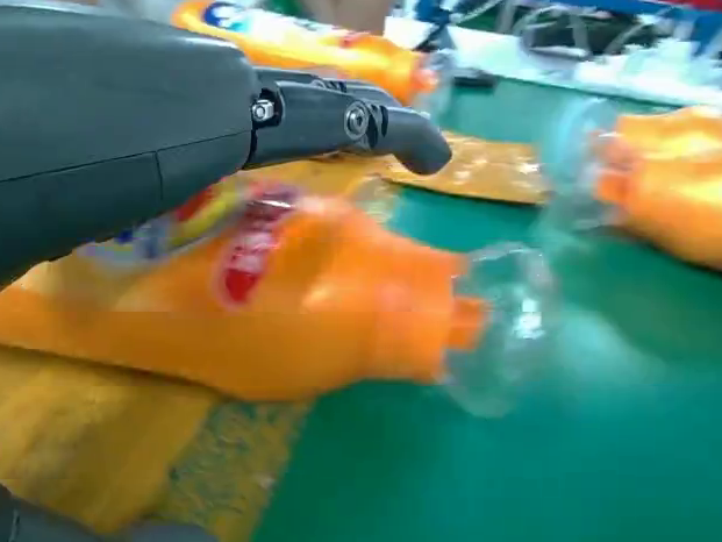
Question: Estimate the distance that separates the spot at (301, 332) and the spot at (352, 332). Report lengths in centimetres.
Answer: 1.6 cm

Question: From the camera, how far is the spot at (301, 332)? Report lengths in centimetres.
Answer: 14.9 cm

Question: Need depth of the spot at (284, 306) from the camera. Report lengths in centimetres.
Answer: 14.9 cm

